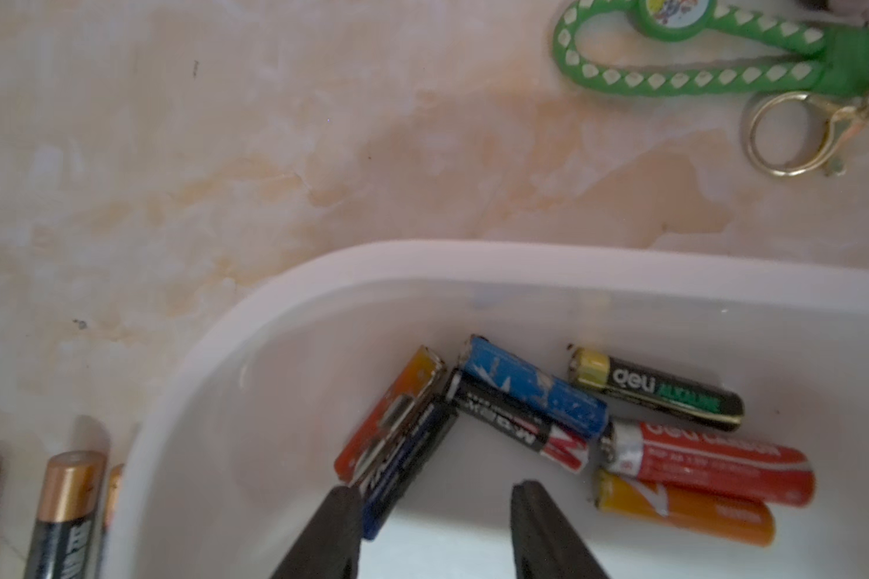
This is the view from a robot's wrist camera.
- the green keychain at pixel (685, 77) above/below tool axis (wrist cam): 9 cm up.
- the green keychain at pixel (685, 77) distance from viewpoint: 12 cm.
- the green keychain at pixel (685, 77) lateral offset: 8 cm right.
